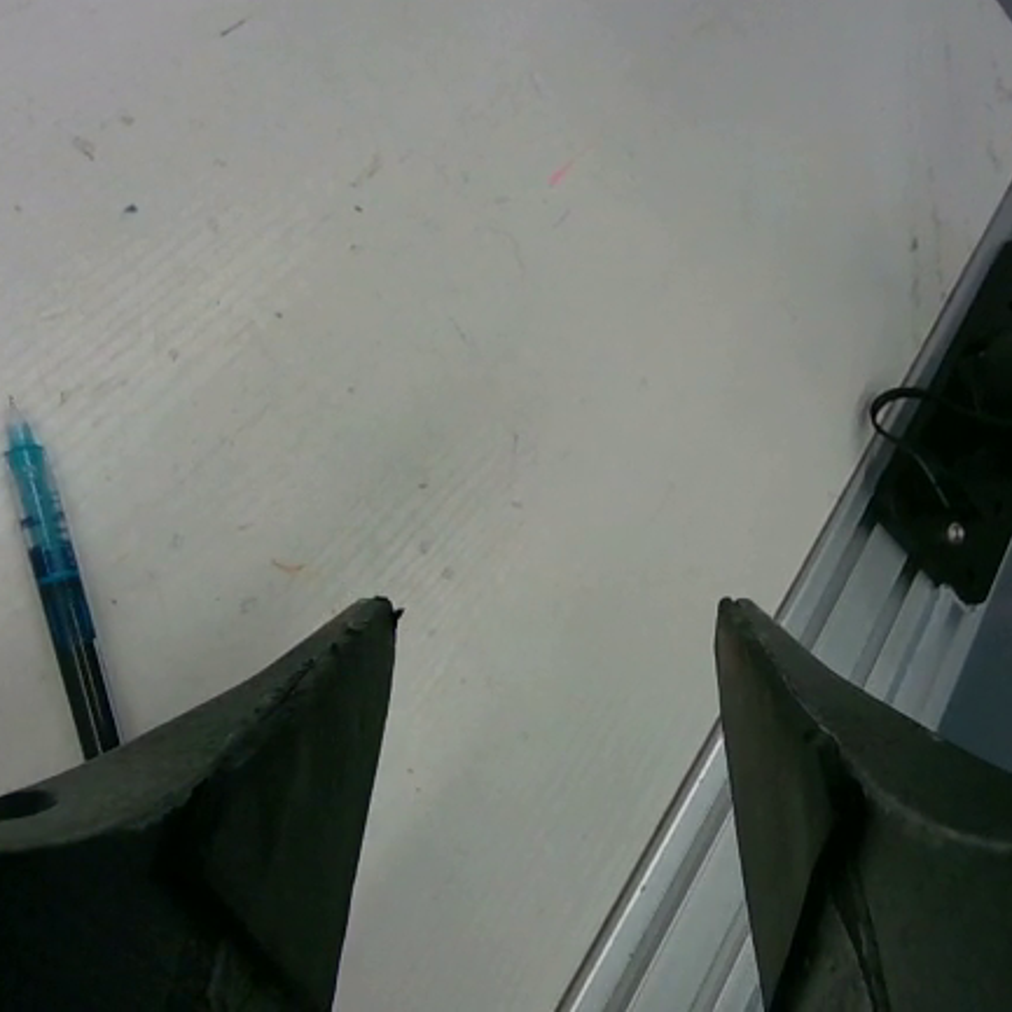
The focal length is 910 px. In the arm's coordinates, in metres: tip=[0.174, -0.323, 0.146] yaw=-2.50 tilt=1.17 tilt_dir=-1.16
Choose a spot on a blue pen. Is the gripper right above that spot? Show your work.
Blue pen: pixel (50, 545)
Where the gripper would land: (351, 651)
Error right in the image ≈ -0.078 m
Error up in the image ≈ 0.022 m
Image right, in the arm's axes = (cos(yaw), sin(yaw)) = (cos(-2.50), sin(-2.50)) = (-0.801, -0.598)
Image up, in the arm's axes = (-sin(yaw), cos(yaw)) = (0.598, -0.801)
Move = error right × image right + error up × image up = -0.078 × (-0.801, -0.598) + 0.022 × (0.598, -0.801) = (0.076, 0.029) m
Goal = tip + move = (0.174, -0.323) + (0.076, 0.029) = (0.250, -0.294) m
Distance to move = √(0.076² + 0.029²) = 0.081 m
Lined up (within 0.02 m)? 0.081 ≥ 0.02, so no
